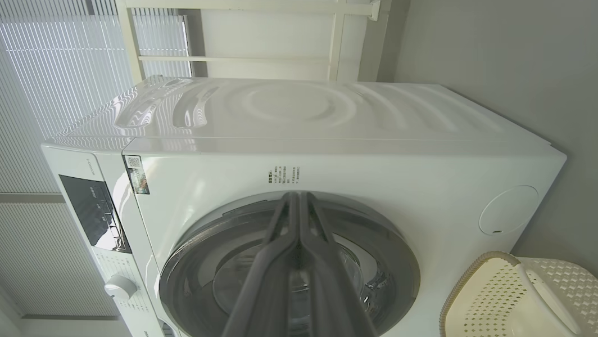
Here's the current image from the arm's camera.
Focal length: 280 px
(1) What's the range from the camera to the point at column 450, row 130? Use cm. No need to be exact.
Solution: 48 cm
(2) Depth to the point at column 211, row 187, please. Use cm. No need to be exact.
Solution: 40 cm
(3) Say how far the point at column 286, row 5 is from the point at column 525, row 274. Use cm. No need to be exact.
Solution: 103 cm
(4) For the point at column 286, row 5 and the point at column 50, row 306, whose distance to the camera is larger?
Solution: the point at column 50, row 306
(5) Distance of the point at column 352, row 67 from the lens? Use cm. No need to be exact.
Solution: 114 cm
(6) How much distance separates the camera from the point at column 525, row 274? Use cm. No need to be exact.
Solution: 37 cm
